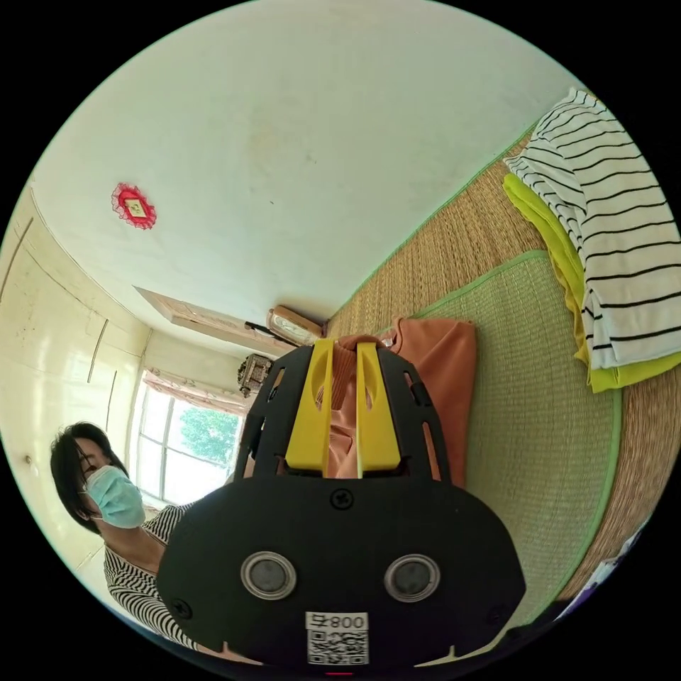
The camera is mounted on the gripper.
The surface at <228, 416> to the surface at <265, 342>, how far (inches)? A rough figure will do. Straight line: 67 in.
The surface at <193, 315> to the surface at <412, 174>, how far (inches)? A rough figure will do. Straight line: 90 in.
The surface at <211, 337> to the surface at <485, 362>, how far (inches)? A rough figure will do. Straight line: 109 in.
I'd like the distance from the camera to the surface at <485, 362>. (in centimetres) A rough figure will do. Roughly 24 cm.
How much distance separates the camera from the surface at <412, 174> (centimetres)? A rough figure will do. About 35 cm from the camera.
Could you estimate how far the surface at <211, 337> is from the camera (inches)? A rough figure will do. Somewhere near 88 in.
